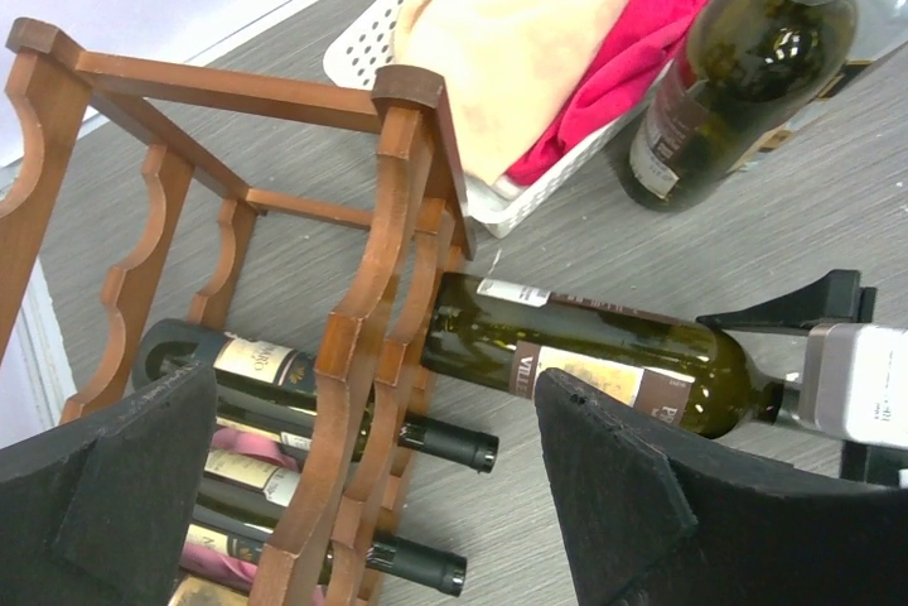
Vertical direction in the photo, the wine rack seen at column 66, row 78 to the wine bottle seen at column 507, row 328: down.
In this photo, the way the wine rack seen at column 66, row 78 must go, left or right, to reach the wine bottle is right.
